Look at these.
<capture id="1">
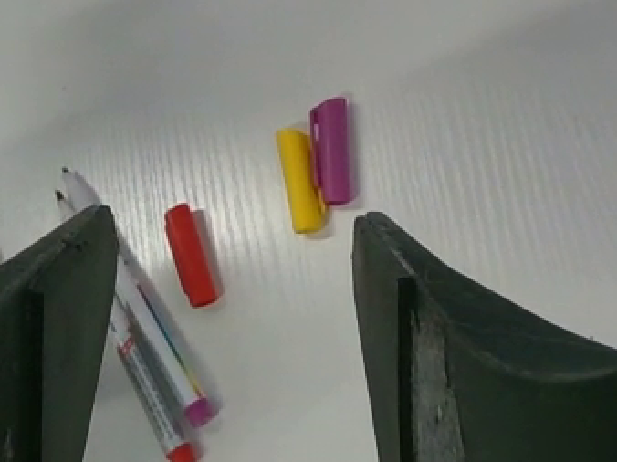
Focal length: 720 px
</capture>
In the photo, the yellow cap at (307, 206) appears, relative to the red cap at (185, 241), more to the right.
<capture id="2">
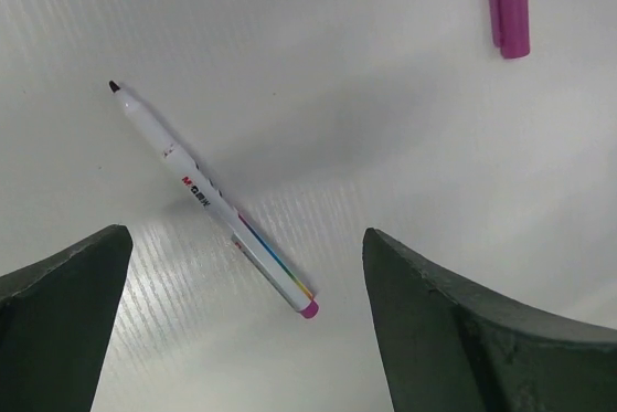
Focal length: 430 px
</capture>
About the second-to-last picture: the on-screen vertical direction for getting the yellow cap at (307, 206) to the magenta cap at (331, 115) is up
